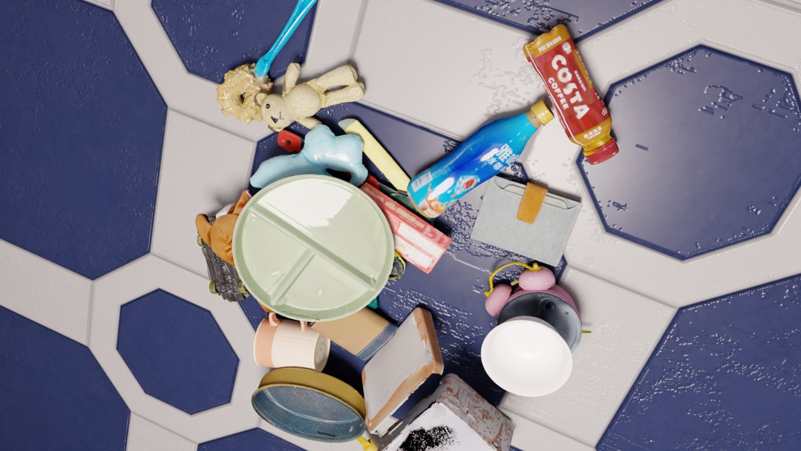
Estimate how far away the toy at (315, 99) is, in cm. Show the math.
Edges: (263, 120), (351, 65)
Actual size parallel to the image plane ≈ 14.7 cm
Size in the image = √((351 − 263)² + (120 − 65)²) = 104 px
Focal length ≈ 570 px
Distance = focal length × actual size / size in the image = 570 × 14.7 / 104 = 80.6 cm
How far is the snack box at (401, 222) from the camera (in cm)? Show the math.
Edges: (360, 188), (448, 247)
Actual size parallel to the image plane ≈ 15.7 cm
Size in the image = √((448 − 360)² + (247 − 188)²) = 106 px
Distance = focal length × actual size / size in the image = 570 × 15.7 / 106 = 84.4 cm
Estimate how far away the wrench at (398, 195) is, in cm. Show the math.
Edges: (278, 134), (435, 219)
Actual size parallel to the image plane ≈ 26.7 cm
Size in the image = √((435 − 278)² + (219 − 134)²) = 179 px
Distance = focal length × actual size / size in the image = 570 × 26.7 / 179 = 85.0 cm
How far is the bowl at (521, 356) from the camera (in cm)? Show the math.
Edges: (480, 356), (572, 356)
Actual size parallel to the image plane ≈ 12.6 cm
Size in the image = 572 − 480 = 92 px
Distance = focal length × actual size / size in the image = 570 × 12.6 / 92 = 78.1 cm
